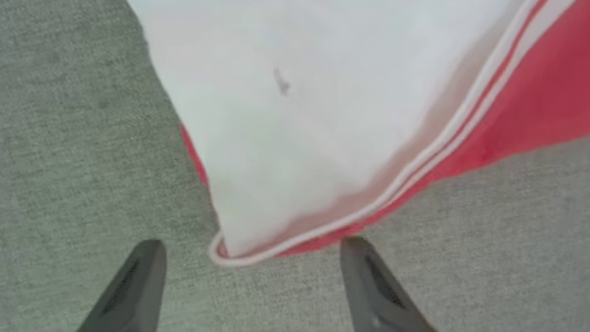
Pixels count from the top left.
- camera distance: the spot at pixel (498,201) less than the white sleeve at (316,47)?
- no
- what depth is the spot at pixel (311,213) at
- 0.135 m
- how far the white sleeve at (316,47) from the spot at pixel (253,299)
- 0.088 m
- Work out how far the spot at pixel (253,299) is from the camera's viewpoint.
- 0.153 m
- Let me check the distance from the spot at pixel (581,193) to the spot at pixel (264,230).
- 0.108 m
